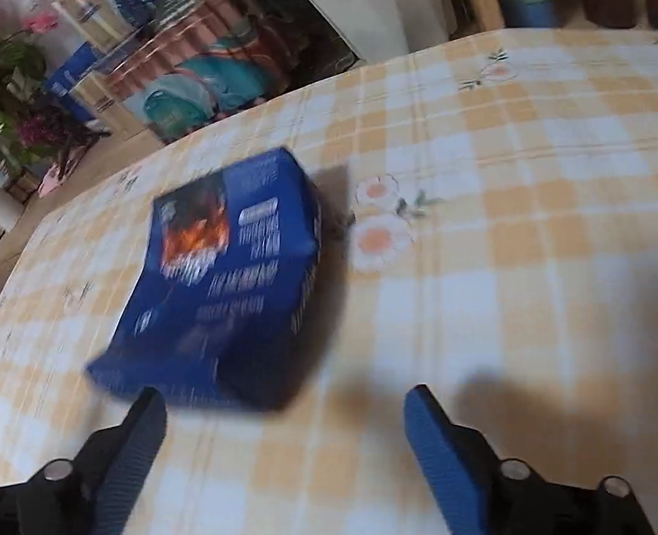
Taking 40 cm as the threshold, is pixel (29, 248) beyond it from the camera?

Yes.

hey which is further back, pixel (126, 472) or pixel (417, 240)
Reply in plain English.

Between pixel (126, 472) and pixel (417, 240), the object deeper in the scene is pixel (417, 240).

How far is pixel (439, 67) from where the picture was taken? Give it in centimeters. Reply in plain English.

Pixel (439, 67) lies at roughly 28.2 cm from the camera.

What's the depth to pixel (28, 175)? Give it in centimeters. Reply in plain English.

In this image, the depth of pixel (28, 175) is roughly 93.9 cm.

